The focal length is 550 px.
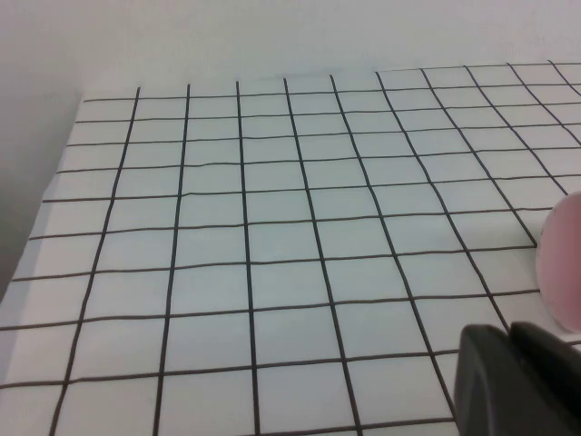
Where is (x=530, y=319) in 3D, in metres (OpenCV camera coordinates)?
(0.162, 0.059, 0.370)

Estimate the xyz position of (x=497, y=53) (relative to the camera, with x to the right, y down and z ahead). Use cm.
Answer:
(23.8, -20.1, 62.9)

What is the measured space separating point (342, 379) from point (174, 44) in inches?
15.56

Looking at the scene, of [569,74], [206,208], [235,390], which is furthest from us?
[569,74]

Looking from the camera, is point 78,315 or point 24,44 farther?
point 24,44

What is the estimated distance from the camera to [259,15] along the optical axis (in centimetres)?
55.9

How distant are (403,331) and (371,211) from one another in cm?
12.6

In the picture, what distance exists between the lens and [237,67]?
1.950 ft

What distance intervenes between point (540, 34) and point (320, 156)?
31.2cm

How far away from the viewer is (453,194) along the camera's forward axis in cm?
48.3

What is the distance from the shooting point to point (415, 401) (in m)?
0.320

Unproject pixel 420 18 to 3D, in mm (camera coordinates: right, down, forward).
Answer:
(140, -223, 585)

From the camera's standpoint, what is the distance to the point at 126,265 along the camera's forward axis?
0.394 meters

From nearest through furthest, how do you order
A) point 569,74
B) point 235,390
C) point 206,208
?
point 235,390 → point 206,208 → point 569,74

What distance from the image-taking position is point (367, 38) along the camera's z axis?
0.592 meters

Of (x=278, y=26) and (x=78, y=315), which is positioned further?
(x=278, y=26)

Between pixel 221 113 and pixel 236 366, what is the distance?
12.37 inches

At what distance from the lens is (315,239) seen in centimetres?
42.5

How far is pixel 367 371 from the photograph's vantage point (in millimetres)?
332

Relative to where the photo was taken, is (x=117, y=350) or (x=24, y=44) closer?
(x=117, y=350)

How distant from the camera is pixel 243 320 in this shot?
0.361 m

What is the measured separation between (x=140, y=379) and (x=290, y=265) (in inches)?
5.20

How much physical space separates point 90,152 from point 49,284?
0.558ft
